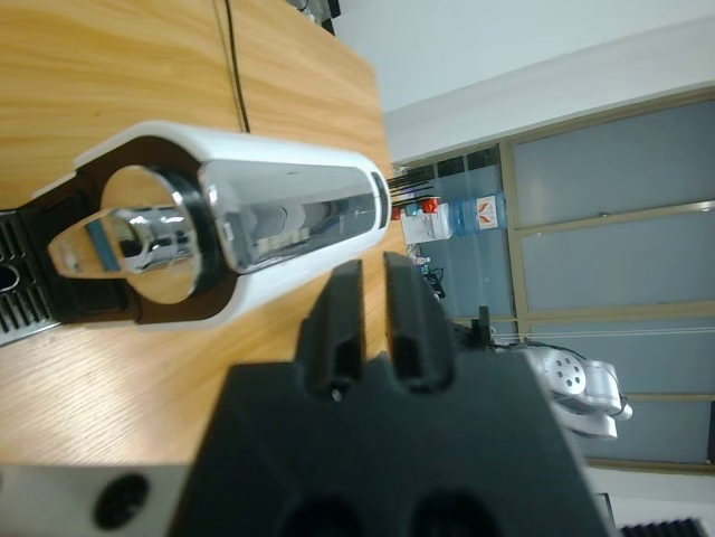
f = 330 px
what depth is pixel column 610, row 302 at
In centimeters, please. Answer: approx. 210.2cm
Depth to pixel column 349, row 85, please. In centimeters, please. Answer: approx. 76.5cm
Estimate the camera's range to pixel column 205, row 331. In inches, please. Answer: approx. 14.6in
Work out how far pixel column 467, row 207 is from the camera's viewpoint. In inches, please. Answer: approx. 82.0in
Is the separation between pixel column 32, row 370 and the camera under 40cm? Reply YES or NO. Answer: YES
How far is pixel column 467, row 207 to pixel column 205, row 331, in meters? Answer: approx. 1.982m
